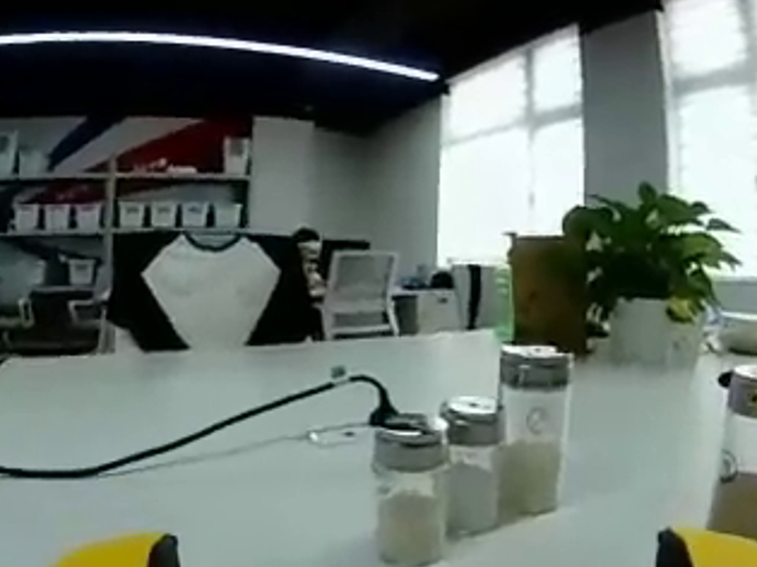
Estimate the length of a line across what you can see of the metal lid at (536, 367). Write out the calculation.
True size ~ 5.0 cm
Opposite edges: (501, 367), (570, 367)
Apparent size = 570 - 501 = 69 px
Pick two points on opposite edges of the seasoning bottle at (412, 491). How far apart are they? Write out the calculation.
True size ~ 3.8 cm
Opposite edges: (378, 491), (443, 491)
Apparent size = 443 - 378 = 65 px
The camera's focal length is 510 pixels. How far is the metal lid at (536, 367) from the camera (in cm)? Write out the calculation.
Depth = focal length * true size / apparent size = 510 * 5.0 / 69 = 37.0 cm
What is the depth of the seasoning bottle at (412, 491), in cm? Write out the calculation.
Depth = focal length * true size / apparent size = 510 * 3.8 / 65 = 29.8 cm
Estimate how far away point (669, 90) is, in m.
2.46
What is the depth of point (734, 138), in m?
2.19
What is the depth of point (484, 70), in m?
3.94
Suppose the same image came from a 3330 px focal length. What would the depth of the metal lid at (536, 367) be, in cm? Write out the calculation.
Depth = focal length * true size / apparent size = 3330 * 5.0 / 69 = 241.3 cm
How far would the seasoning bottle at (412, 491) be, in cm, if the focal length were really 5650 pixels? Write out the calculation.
Depth = focal length * true size / apparent size = 5650 * 3.8 / 65 = 330.3 cm
